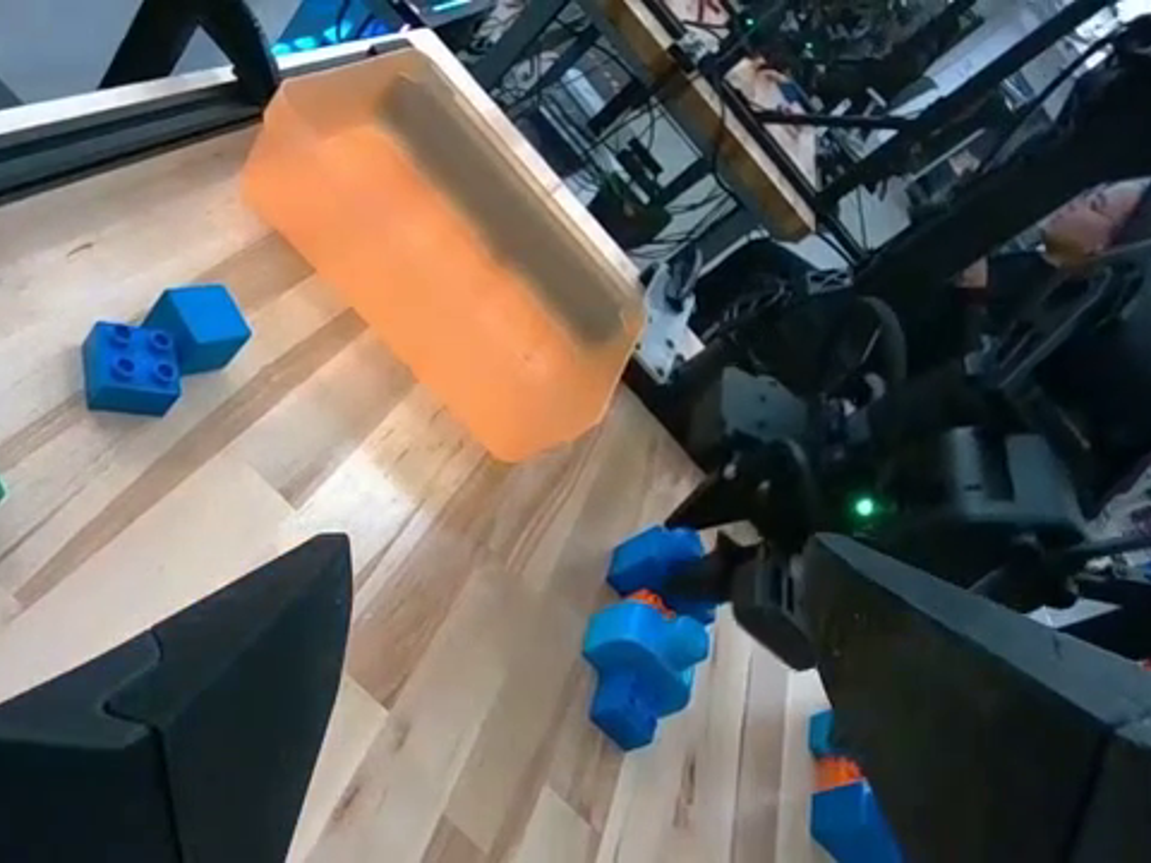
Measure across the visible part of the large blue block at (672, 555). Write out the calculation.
True span ≈ 3.9 cm
Endpoints: (661, 593), (681, 531)
Span in pixels = sqrt((681 - 661)^2 + (593 - 531)^2) = 65 px
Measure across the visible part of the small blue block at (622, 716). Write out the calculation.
True span ≈ 4.1 cm
Endpoints: (601, 676), (638, 746)
Span in pixels = sqrt((638 - 601)^2 + (746 - 676)^2) = 79 px
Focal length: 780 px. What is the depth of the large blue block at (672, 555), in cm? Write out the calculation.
Depth = focal length * true span / span in pixels = 780 * 3.9 / 65 = 46.8 cm
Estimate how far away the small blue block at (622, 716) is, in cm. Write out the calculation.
Depth = focal length * true span / span in pixels = 780 * 4.1 / 79 = 40.5 cm
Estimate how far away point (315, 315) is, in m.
0.433
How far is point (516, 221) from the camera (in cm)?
59.7
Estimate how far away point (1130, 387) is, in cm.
31.2
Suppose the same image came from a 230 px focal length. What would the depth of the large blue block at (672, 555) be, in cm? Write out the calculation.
Depth = focal length * true span / span in pixels = 230 * 3.9 / 65 = 13.8 cm
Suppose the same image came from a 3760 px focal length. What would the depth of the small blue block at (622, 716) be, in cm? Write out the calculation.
Depth = focal length * true span / span in pixels = 3760 * 4.1 / 79 = 195.1 cm
